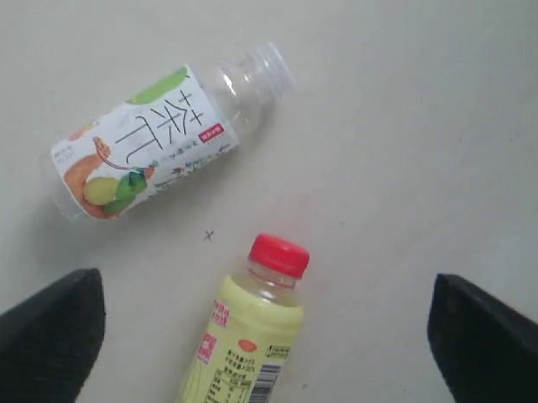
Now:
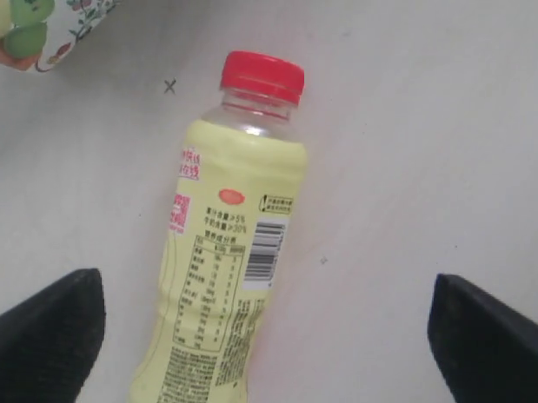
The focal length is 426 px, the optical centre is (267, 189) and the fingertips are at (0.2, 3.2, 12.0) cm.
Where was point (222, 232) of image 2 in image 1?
[237, 370]
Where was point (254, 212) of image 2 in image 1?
[261, 357]
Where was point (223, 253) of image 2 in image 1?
[235, 385]
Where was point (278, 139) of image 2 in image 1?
[285, 305]
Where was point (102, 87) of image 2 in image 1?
[156, 230]
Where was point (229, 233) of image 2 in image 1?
[241, 371]
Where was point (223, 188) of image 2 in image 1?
[242, 339]
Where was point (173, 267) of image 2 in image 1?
[196, 388]
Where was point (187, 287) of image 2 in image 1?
out of view
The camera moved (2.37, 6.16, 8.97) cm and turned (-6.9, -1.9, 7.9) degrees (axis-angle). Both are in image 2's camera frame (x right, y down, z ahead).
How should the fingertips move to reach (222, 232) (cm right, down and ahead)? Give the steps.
Match in image 1: (237, 370)
Lens distortion: small
Without the rotation = (237, 370) rotated by (6.9, 1.9, -7.9) degrees = (273, 313)
Disparity in y = 313 - 232 = 81 px
Pixels from centre = 313 - 189 = 124 px
Depth = (focal length × move down - pixels from centre × move ahead) / disparity = (426 × 6.16 - 124 × 8.97) / 81 = (2624.16 - 1112.28) / 81 = 1511.88 / 81 = 18.7 cm
Right of the camera = (x - centre x) × depth / focal length = (222 - 267) × 18.7 / 426 = -2.0 cm
Down from the camera = (y - centre y) × depth / focal length = (232 - 189) × 18.7 / 426 = 1.9 cm
Offset = (right, down, depth) - fingertips = (-2.0, 1.9, 18.7) - (0.2, 3.2, 12.0) = (-2.2, -1.3, 6.7) cm
Is that point where the fingertips would close? no
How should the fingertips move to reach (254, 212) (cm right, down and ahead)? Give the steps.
Match in image 1: (261, 357)
Lens distortion: small
Without the rotation = (261, 357) rotated by (6.9, 1.9, -7.9) degrees = (294, 299)
Disparity in y = 299 - 212 = 87 px
Pixels from centre = 299 - 189 = 110 px
Depth = (focal length × move down - pixels from centre × move ahead) / disparity = (426 × 6.16 - 110 × 8.97) / 87 = (2624.16 - 986.7) / 87 = 1637.46 / 87 = 18.8 cm
Right of the camera = (x - centre x) × depth / focal length = (254 - 267) × 18.8 / 426 = -0.6 cm
Down from the camera = (y - centre y) × depth / focal length = (212 - 189) × 18.8 / 426 = 1.0 cm
Offset = (right, down, depth) - fingertips = (-0.6, 1.0, 18.8) - (0.2, 3.2, 12.0) = (-0.8, -2.2, 6.8) cm
Is that point where the fingertips would close? no
